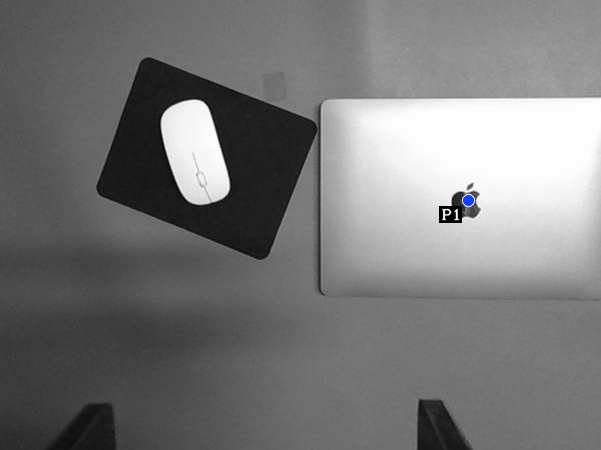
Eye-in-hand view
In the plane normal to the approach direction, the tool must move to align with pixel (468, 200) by 18.5 centimeters right and 4.7 centimeters up.
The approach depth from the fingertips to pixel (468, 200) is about 38.4 centimeters.
